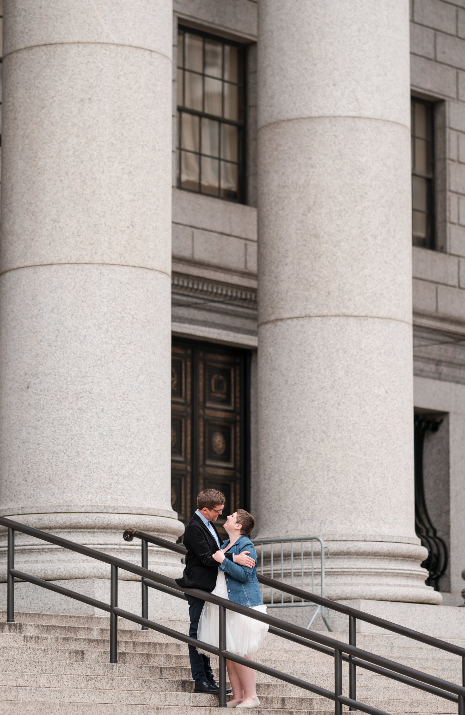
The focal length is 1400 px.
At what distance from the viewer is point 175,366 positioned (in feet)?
70.4

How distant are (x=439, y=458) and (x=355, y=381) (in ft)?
30.8

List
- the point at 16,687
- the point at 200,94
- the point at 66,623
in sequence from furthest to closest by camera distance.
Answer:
1. the point at 200,94
2. the point at 66,623
3. the point at 16,687

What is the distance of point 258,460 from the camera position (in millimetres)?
16609

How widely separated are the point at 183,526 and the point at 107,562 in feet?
9.51

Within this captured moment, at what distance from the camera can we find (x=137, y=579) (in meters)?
13.7

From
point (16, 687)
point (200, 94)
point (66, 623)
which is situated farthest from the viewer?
point (200, 94)

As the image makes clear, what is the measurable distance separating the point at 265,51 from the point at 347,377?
13.7 feet

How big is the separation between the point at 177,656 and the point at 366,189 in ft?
21.1

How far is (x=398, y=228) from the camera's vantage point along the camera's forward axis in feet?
53.3

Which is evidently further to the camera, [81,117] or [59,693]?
[81,117]

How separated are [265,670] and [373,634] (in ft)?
14.6

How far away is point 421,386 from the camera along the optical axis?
2429cm

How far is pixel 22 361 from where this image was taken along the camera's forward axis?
14.2 m

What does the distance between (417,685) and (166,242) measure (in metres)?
6.05

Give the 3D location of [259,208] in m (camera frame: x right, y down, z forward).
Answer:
(0.33, -1.78, 16.70)

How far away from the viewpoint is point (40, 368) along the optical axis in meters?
14.1

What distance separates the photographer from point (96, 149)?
14.3m

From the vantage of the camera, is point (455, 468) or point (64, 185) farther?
point (455, 468)

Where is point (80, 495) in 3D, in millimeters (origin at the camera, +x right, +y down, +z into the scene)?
(-1499, 1360, 13791)

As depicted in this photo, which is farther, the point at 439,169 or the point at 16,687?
the point at 439,169

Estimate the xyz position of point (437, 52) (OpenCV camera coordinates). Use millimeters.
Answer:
(3788, -5636, 25822)

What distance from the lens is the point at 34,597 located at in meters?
13.6
